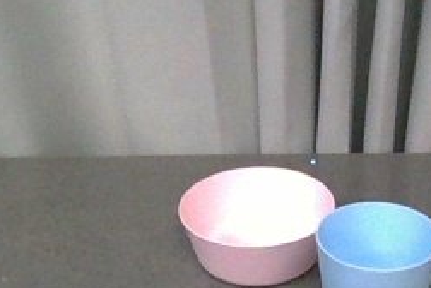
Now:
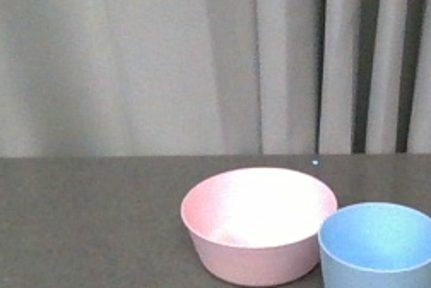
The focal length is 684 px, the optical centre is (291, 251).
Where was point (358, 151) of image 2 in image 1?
[356, 150]
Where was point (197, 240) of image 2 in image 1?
[194, 240]
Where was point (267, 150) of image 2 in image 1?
[265, 149]
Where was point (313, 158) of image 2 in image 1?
[311, 157]
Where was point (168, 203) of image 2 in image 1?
[165, 202]
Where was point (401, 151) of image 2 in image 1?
[398, 150]
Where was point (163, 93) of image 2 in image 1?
[160, 92]
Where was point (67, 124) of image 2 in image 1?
[65, 123]
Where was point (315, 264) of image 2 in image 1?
[313, 264]
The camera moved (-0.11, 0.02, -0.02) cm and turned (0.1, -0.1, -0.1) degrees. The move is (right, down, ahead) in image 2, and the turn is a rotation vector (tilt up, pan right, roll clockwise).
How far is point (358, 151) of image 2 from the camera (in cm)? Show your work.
Match in image 1: (356, 150)
Lens distortion: small
Without the rotation = (356, 150) rotated by (-0.1, 0.1, 0.1) degrees = (357, 151)
Shift in x = 357 - 358 = -1 px, too small to triangulate
Depth by eye ≈ 72.4 cm
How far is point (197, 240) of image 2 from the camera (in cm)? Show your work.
Match in image 1: (194, 240)
Lens distortion: small
Without the rotation = (194, 240) rotated by (-0.1, 0.1, 0.1) degrees = (195, 241)
Shift in x = 195 - 197 = -2 px, too small to triangulate
Depth by eye ≈ 50.7 cm
